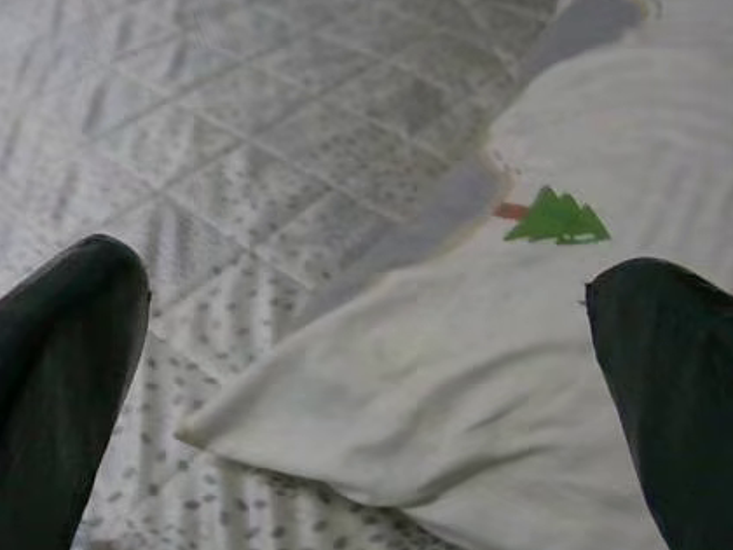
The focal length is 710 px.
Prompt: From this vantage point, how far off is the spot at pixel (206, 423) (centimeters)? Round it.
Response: Along the camera's viewing axis, the spot at pixel (206, 423) is 38 cm out.

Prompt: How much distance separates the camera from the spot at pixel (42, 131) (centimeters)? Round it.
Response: The z-distance from the camera to the spot at pixel (42, 131) is 60 cm.

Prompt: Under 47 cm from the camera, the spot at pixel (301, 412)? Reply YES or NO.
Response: YES

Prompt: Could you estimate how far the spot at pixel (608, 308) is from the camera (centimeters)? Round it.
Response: The distance from the camera to the spot at pixel (608, 308) is 11 cm.

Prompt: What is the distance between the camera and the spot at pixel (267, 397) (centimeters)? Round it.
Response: The camera is separated from the spot at pixel (267, 397) by 37 cm.

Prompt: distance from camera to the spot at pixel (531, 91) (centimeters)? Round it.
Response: The z-distance from the camera to the spot at pixel (531, 91) is 46 cm.

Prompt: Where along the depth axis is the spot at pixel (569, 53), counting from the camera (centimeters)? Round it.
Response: Relative to the camera, the spot at pixel (569, 53) sits at a depth of 47 cm.

